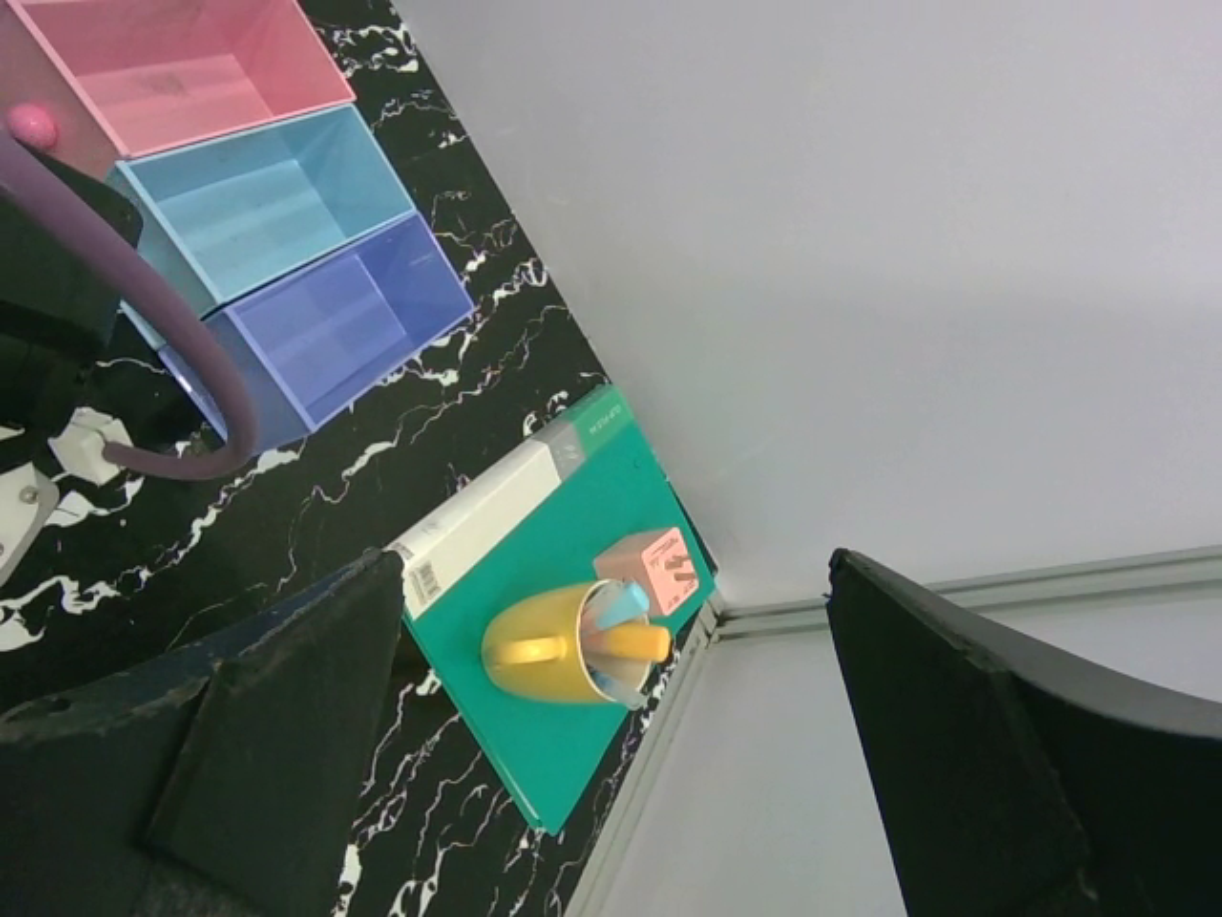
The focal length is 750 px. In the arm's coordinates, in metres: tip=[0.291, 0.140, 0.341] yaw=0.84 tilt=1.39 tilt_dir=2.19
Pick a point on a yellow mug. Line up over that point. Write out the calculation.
Yellow mug: pixel (531, 654)
Spot straight below the gripper: (59, 693)
Gap right in the picture ≈ 0.213 m
Gap up in the picture ≈ 0.037 m
Picture right, in the arm's axes = (cos(yaw), sin(yaw)) = (cos(0.84), sin(0.84)) = (0.667, 0.745)
Picture up, in the arm's axes = (-sin(yaw), cos(yaw)) = (-0.745, 0.667)
Move = gap right · picture right + gap up · picture up = 0.213 · (0.667, 0.745) + 0.037 · (-0.745, 0.667) = (0.115, 0.183) m
New position = tip + move = (0.291, 0.140) + (0.115, 0.183) = (0.406, 0.323) m
Length of the move = √(0.115² + 0.183²) = 0.216 m
Lined up already (within 0.02 m)? 0.216 ≥ 0.02, so no
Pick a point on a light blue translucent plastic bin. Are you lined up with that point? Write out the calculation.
Light blue translucent plastic bin: pixel (239, 209)
Spot straight below the gripper: (59, 693)
Gap right in the picture ≈ 0.018 m
Gap up in the picture ≈ 0.291 m
Picture right, in the arm's axes = (cos(yaw), sin(yaw)) = (cos(0.84), sin(0.84)) = (0.667, 0.745)
Picture up, in the arm's axes = (-sin(yaw), cos(yaw)) = (-0.745, 0.667)
Move = gap right · picture right + gap up · picture up = 0.018 · (0.667, 0.745) + 0.291 · (-0.745, 0.667) = (-0.205, 0.208) m
New position = tip + move = (0.291, 0.140) + (-0.205, 0.208) = (0.086, 0.348) m
Length of the move = √((-0.205)² + 0.208²) = 0.292 m
Lined up (within 0.02 m)? 0.292 ≥ 0.02, so no
